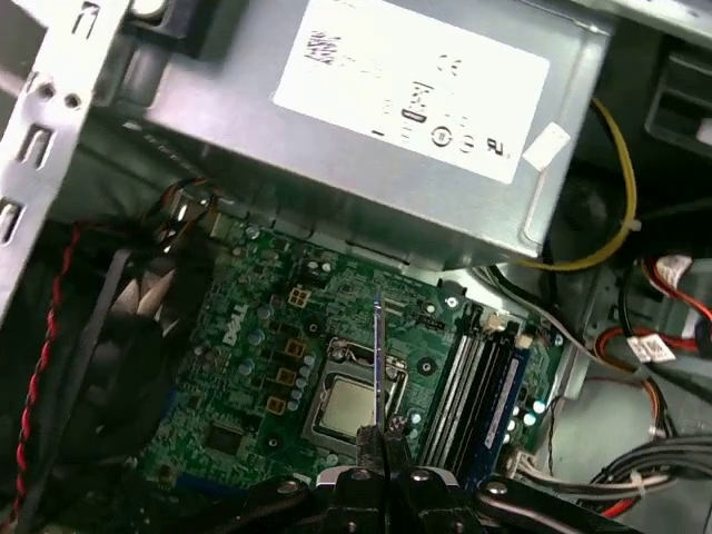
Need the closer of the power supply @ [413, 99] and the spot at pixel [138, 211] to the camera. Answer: The power supply @ [413, 99], I think.
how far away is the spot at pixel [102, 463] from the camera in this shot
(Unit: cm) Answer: The spot at pixel [102, 463] sits about 17.8 centimetres away.
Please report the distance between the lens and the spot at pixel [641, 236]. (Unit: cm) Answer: 27.1 centimetres.
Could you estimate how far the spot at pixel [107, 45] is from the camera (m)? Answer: Estimated at 0.122 metres.
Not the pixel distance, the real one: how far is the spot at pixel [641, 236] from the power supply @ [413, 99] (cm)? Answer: I get 21.1 centimetres.
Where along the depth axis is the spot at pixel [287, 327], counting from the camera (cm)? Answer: Looks like 27.5 centimetres.
